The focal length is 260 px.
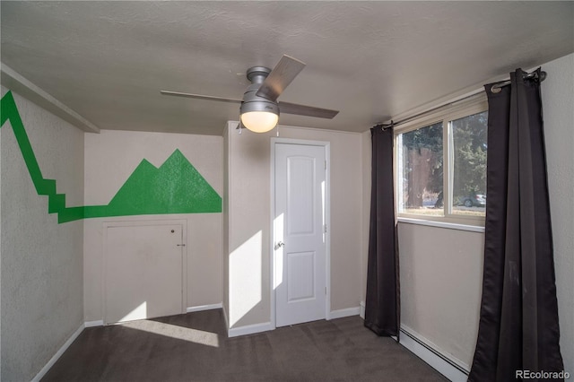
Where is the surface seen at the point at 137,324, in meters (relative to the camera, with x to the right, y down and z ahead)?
(-1.76, 1.57, 3.05)

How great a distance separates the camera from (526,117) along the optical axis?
5.11 ft

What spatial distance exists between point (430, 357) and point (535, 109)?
6.88ft

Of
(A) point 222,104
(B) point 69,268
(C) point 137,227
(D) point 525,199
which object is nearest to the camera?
(D) point 525,199

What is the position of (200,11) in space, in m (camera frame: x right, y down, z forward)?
(-0.37, -0.77, 1.10)

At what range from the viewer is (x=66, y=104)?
2.22m

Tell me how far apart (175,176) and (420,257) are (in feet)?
9.74

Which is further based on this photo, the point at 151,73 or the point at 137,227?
the point at 137,227

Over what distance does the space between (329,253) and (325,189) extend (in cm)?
78

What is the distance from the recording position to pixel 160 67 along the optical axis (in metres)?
1.59

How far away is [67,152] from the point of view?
264 centimetres

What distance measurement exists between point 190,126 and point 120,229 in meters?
1.52

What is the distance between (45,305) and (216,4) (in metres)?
2.76

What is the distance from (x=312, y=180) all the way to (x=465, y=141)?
5.08 feet

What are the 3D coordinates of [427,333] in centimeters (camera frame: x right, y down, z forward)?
(129, 130, 238)

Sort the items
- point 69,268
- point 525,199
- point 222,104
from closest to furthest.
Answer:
point 525,199 < point 222,104 < point 69,268

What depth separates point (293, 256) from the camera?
9.95ft

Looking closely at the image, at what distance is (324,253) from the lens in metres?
3.15

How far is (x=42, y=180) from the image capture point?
87.4 inches

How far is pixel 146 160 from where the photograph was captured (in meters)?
3.24

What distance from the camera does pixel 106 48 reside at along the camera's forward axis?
1.38 meters

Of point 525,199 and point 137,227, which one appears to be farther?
point 137,227

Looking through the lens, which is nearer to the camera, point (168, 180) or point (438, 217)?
point (438, 217)
